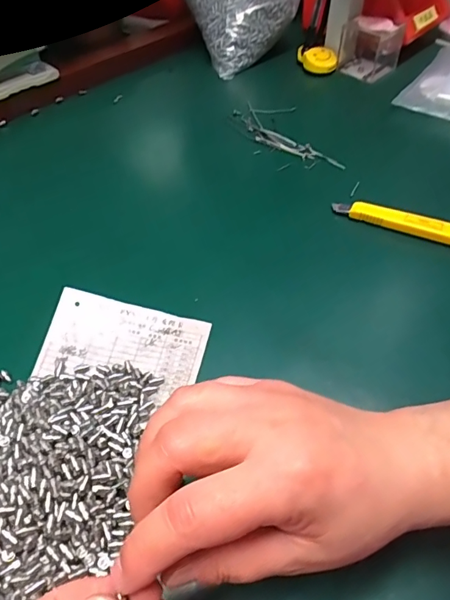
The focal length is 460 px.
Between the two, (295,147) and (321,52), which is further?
(321,52)

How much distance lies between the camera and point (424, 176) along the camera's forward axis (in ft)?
1.755

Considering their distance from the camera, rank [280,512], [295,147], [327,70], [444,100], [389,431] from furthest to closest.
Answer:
1. [327,70]
2. [444,100]
3. [295,147]
4. [389,431]
5. [280,512]

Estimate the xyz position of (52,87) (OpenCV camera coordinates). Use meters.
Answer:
(-0.207, -0.255, 0.551)

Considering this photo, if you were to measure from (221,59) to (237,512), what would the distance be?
0.588 metres

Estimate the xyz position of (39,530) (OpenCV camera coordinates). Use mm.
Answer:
(-94, 117, 234)

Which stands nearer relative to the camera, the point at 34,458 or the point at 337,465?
the point at 337,465

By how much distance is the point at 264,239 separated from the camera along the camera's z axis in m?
0.474

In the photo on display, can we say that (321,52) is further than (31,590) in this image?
Yes

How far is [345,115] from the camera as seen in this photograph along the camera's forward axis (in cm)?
60.0

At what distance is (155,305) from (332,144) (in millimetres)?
342

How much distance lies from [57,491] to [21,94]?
46.9cm

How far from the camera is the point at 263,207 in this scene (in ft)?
1.550

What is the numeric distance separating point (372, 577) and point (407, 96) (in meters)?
0.514

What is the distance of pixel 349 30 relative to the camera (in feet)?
1.900

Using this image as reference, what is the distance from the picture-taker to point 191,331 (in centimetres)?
32.9

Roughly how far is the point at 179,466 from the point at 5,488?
0.424 ft

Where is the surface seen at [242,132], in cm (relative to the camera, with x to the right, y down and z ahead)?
(1.9, -18.8, 51.5)

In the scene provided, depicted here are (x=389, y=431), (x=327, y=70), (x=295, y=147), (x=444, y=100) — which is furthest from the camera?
(x=327, y=70)

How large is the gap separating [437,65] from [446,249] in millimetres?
361

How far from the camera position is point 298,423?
0.585ft

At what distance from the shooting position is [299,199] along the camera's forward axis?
0.447 metres

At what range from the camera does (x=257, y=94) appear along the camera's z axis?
683mm
